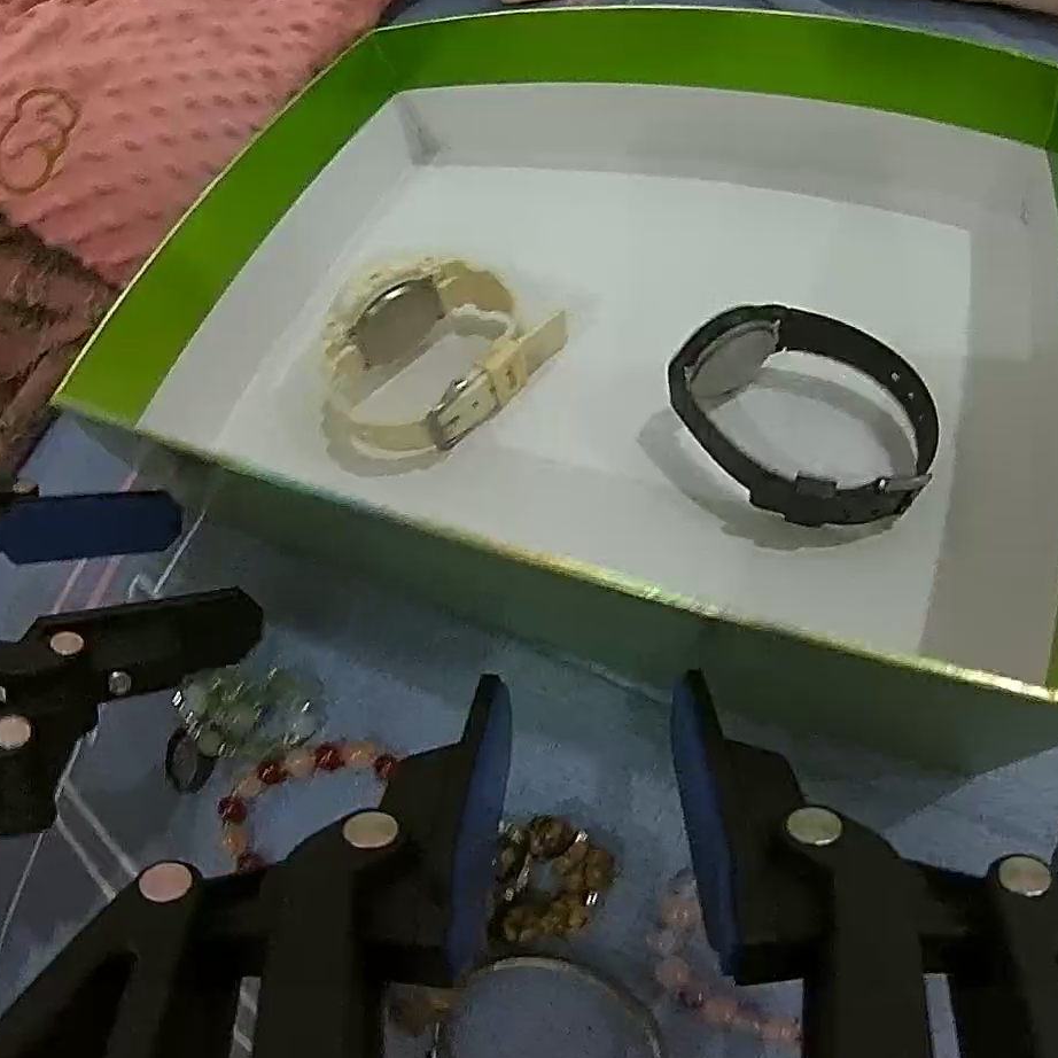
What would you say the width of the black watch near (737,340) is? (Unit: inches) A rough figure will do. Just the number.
3
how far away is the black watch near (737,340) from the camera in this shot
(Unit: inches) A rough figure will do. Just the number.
7
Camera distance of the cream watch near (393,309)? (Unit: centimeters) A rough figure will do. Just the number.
21
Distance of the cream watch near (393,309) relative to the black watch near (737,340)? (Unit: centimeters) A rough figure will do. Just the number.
11
